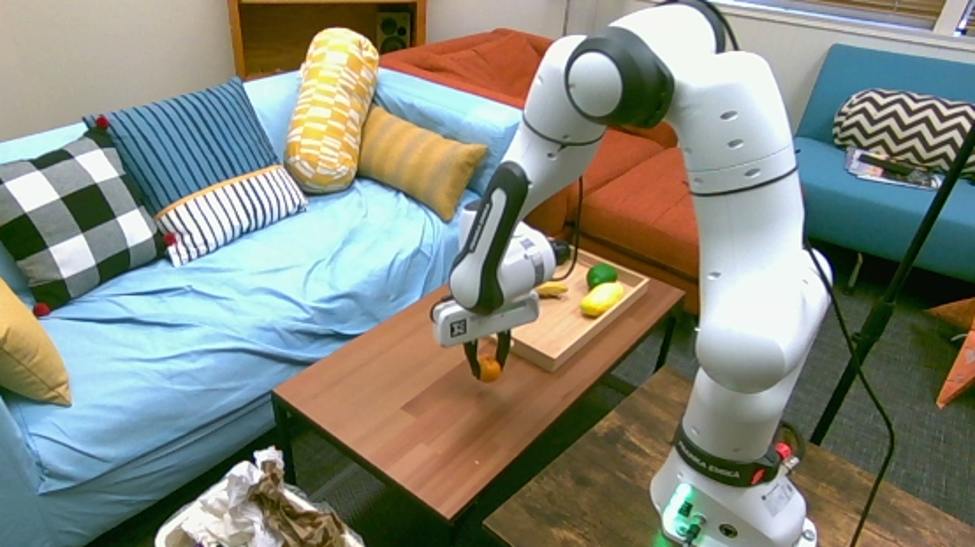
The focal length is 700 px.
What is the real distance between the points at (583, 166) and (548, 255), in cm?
18.2
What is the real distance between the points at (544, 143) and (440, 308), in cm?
38.3
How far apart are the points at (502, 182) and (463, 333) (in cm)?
35.4
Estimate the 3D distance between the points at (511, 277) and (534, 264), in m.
0.056
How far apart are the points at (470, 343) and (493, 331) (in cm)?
4.6
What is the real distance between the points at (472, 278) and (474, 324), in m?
0.207
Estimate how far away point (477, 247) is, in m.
1.013
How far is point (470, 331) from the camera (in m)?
1.232
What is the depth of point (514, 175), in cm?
93.3
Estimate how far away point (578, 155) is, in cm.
91.6
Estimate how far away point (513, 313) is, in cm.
124.7
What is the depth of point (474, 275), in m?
1.031
